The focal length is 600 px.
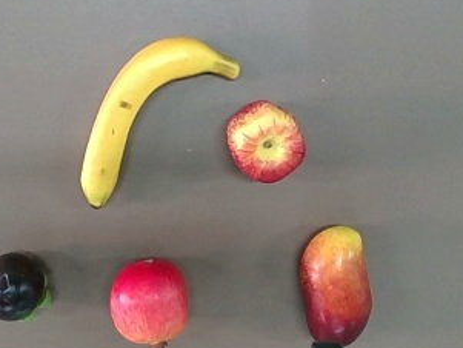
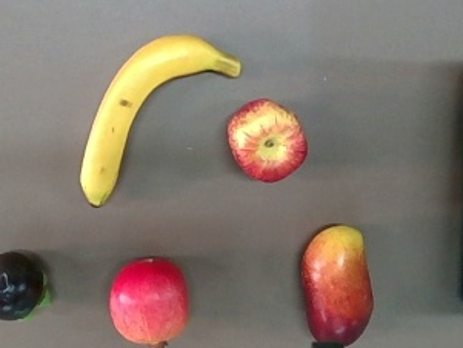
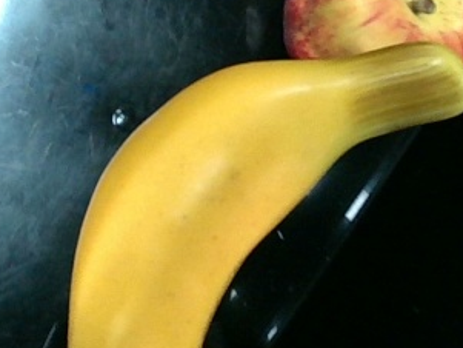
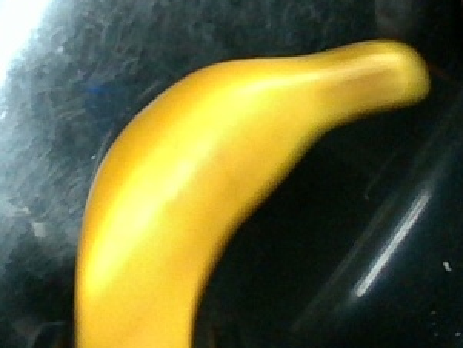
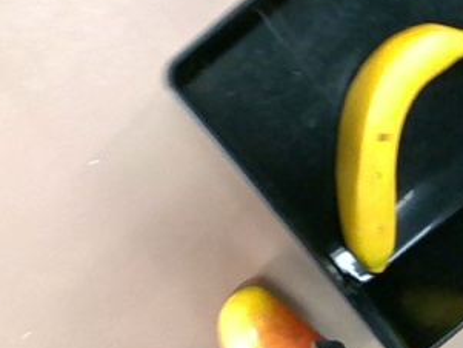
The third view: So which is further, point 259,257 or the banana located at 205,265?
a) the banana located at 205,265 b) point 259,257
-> b) point 259,257
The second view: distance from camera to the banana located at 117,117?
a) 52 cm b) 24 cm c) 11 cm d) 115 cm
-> a) 52 cm
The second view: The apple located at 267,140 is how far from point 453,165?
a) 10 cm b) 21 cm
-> b) 21 cm
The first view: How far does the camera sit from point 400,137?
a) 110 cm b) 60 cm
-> b) 60 cm
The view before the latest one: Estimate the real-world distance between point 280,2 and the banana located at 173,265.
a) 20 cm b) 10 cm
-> b) 10 cm
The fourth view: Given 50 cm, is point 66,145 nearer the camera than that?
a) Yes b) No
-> a) Yes
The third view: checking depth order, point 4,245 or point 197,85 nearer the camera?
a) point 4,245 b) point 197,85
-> b) point 197,85
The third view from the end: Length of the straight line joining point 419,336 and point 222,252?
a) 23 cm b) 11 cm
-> b) 11 cm
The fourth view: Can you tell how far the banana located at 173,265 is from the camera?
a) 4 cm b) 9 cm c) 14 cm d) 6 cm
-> c) 14 cm
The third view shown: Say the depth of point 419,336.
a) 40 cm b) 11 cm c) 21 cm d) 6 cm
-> c) 21 cm
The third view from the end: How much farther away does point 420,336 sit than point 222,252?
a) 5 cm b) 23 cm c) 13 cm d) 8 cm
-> d) 8 cm
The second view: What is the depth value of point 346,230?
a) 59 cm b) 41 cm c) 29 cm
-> a) 59 cm
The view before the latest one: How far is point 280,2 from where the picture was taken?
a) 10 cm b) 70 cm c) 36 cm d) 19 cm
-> d) 19 cm
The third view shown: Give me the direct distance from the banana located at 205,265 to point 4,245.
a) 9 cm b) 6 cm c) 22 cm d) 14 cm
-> d) 14 cm
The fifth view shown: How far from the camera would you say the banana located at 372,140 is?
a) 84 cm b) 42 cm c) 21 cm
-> b) 42 cm
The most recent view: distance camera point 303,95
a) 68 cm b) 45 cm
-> b) 45 cm
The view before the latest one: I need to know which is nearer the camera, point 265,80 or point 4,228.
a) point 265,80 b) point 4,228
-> a) point 265,80
